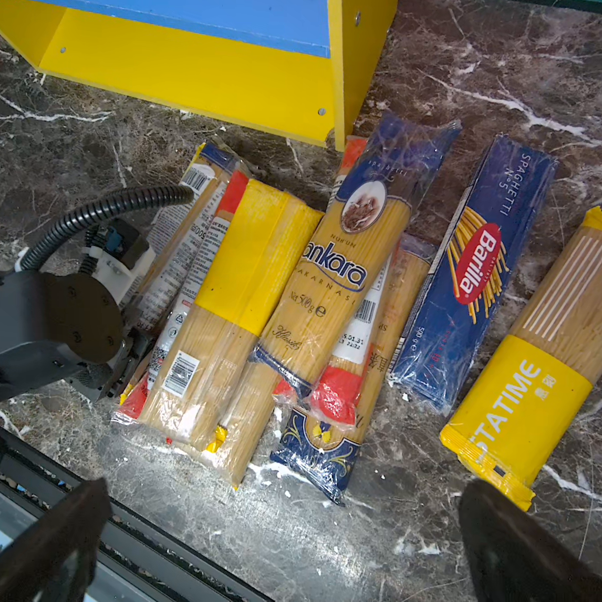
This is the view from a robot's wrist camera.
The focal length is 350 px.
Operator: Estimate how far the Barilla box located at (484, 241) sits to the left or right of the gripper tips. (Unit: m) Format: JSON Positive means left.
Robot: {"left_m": -0.202}
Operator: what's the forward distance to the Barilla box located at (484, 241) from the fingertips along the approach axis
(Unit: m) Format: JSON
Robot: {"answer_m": 0.271}
